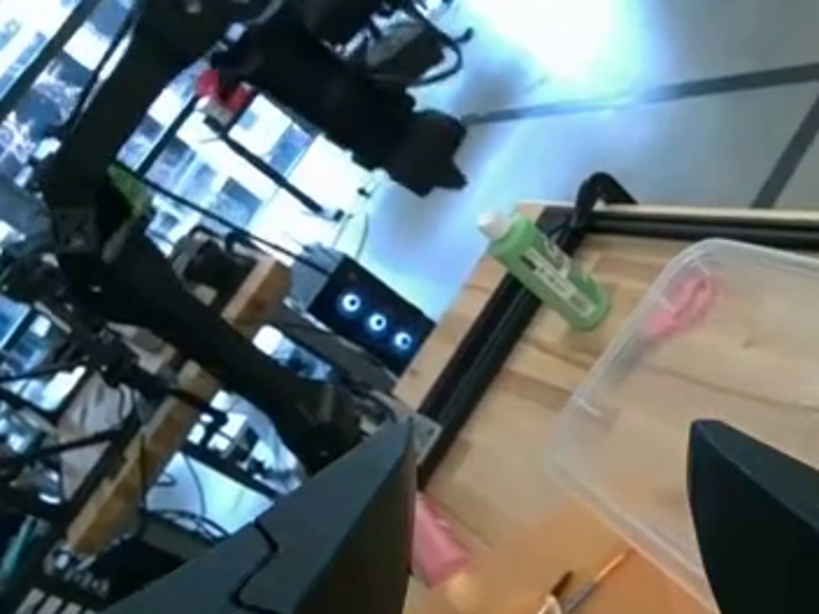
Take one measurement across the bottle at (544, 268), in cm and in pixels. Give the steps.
True span ≈ 16.1 cm
Edges: (483, 213), (601, 319)
Apparent span = √((601 - 483)² + (319 - 213)²) = 159 px
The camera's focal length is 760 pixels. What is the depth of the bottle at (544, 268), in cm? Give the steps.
Depth = focal length × true span / apparent span = 760 × 16.1 / 159 = 77.0 cm
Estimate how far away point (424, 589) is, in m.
0.74
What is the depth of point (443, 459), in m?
0.84
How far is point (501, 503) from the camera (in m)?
0.73
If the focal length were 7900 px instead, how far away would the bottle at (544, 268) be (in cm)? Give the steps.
Depth = focal length × true span / apparent span = 7900 × 16.1 / 159 = 799.9 cm
